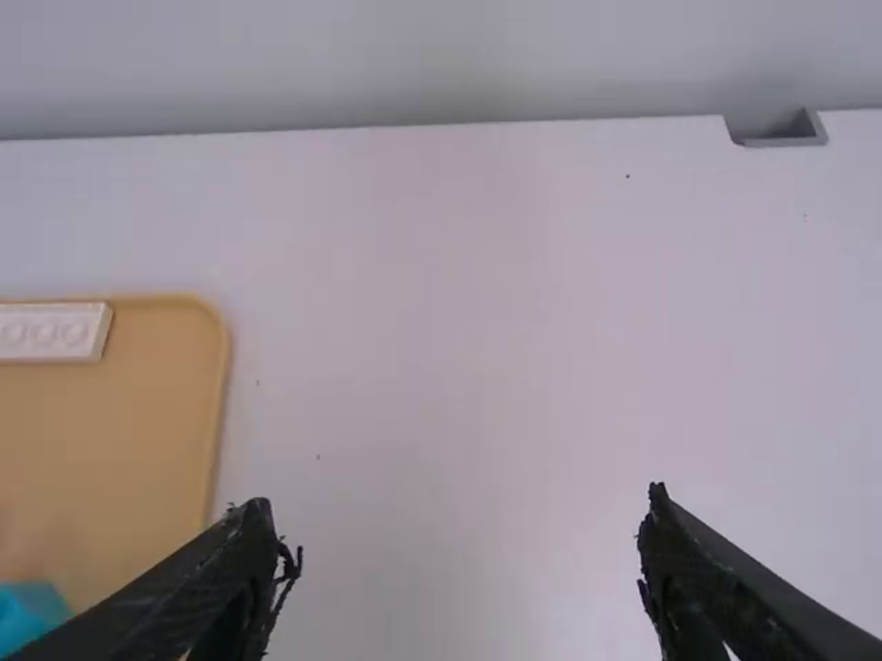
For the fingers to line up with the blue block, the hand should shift 17.1 cm to the left.
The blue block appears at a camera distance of 21.9 cm.
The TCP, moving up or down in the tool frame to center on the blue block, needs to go 12.4 cm down.
